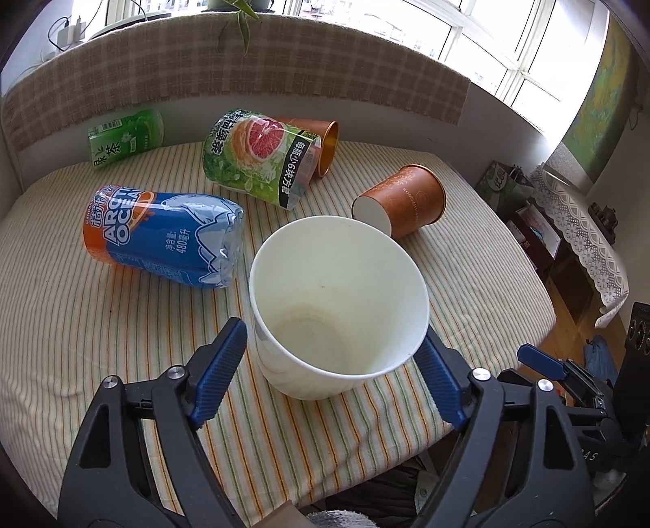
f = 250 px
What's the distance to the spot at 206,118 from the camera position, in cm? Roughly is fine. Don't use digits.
thirty-one centimetres
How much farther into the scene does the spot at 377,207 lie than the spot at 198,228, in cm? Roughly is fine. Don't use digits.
eight centimetres
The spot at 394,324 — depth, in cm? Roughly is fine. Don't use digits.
twelve centimetres
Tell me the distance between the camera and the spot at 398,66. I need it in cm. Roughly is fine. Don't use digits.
thirty-three centimetres
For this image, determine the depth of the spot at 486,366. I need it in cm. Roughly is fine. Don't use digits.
nineteen centimetres
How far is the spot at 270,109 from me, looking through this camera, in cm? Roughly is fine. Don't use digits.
thirty-four centimetres
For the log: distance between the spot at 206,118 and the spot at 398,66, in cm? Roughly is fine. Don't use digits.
thirty-three centimetres
